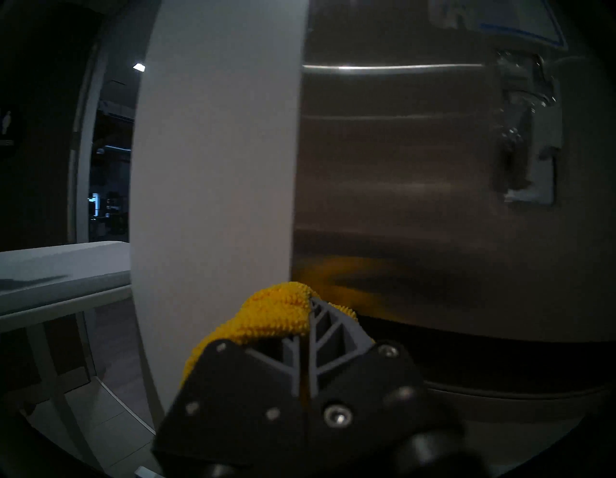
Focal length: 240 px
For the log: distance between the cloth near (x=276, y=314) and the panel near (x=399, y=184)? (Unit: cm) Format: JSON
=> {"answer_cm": 8.7}
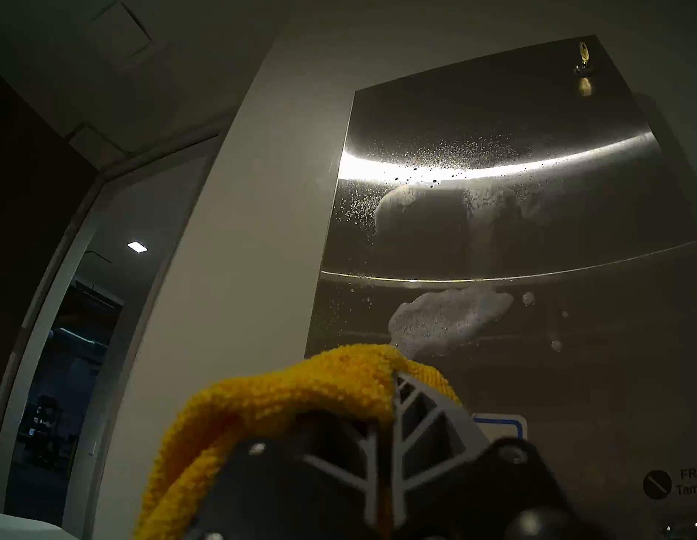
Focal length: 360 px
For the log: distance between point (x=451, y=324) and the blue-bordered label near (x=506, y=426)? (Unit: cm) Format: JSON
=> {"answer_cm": 7.7}
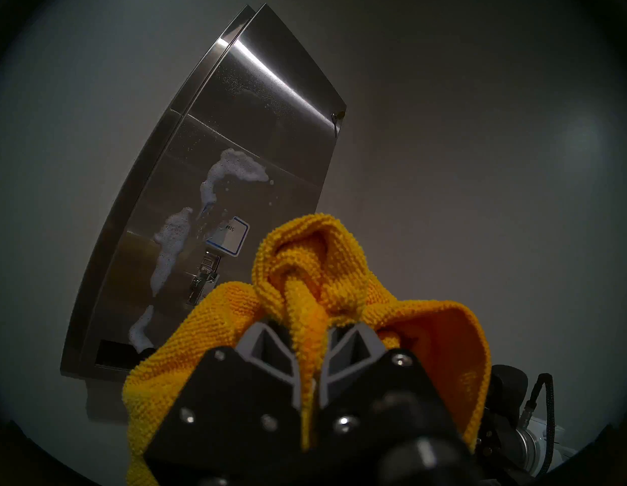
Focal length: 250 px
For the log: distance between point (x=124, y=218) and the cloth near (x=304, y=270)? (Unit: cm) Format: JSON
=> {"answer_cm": 29.3}
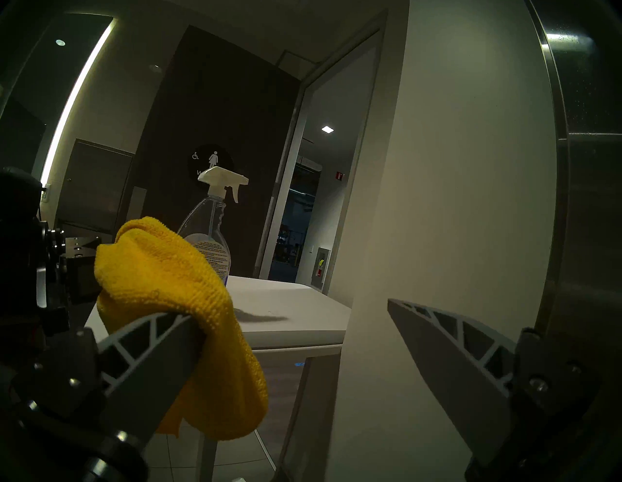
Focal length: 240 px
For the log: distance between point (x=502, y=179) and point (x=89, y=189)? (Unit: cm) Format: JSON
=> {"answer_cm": 193.2}
